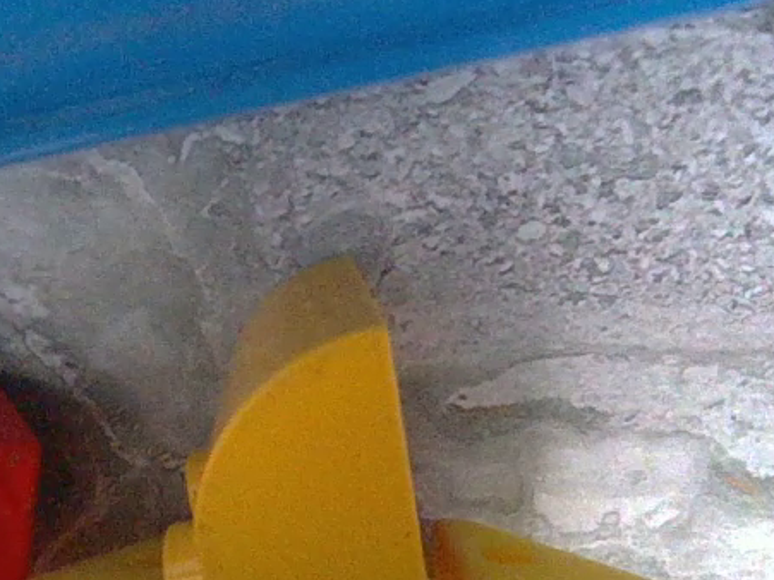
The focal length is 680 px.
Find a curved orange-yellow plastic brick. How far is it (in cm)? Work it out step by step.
Position in the image: (299, 553)
Opposite edges: (195, 518), (410, 485)
Span in the image = √((410 - 195)² + (518 - 485)²) = 218 px
Physical span ≈ 1.8 cm
Depth = focal length · physical span / span in the image = 680 · 1.8 / 218 = 5.6 cm
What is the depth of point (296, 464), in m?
0.055
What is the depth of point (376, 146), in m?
0.080
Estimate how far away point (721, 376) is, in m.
0.090
